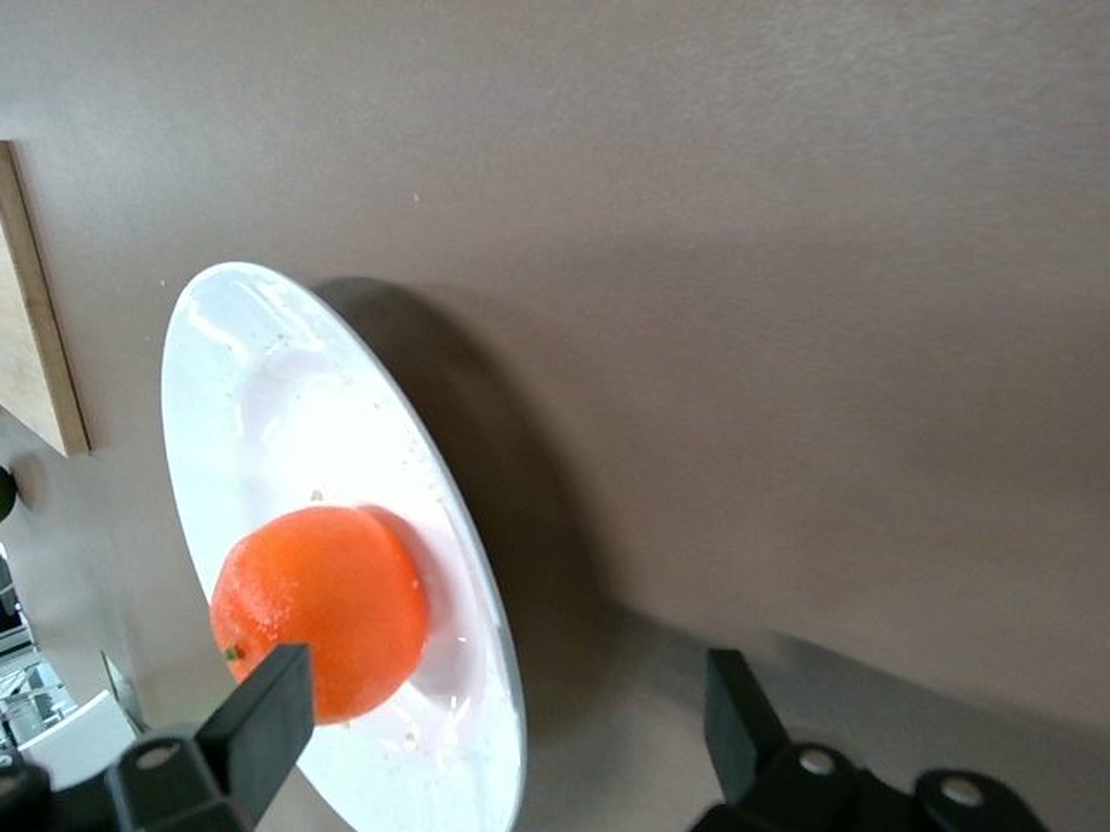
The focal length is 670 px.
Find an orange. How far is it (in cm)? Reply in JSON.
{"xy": [321, 579], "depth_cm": 20.8}
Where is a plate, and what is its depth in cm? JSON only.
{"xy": [287, 416], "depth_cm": 25.7}
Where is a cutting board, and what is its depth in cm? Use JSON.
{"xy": [37, 385], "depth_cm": 51.5}
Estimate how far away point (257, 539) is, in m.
0.22
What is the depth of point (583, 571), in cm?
19.1
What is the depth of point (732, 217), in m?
0.14
